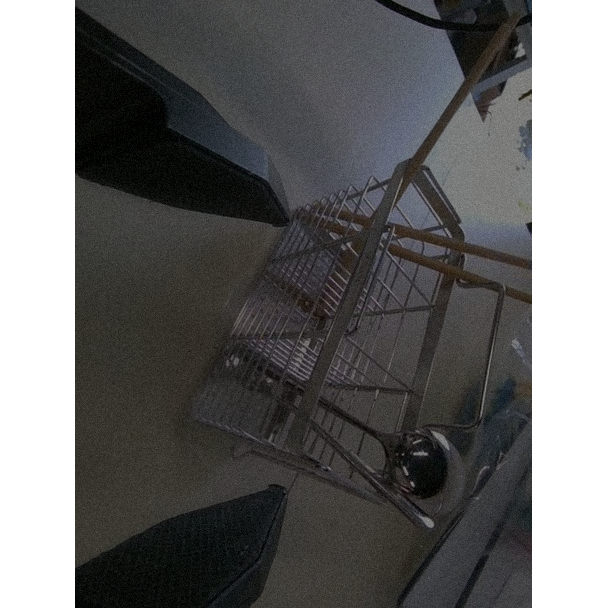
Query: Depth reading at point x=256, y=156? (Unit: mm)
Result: 75
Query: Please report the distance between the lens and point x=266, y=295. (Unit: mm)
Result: 327
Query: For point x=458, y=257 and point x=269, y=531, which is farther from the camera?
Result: point x=458, y=257
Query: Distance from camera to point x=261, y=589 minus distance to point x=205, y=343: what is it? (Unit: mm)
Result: -215
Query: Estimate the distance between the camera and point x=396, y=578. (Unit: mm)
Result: 416
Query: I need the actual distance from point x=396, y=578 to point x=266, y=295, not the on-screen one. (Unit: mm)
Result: 355
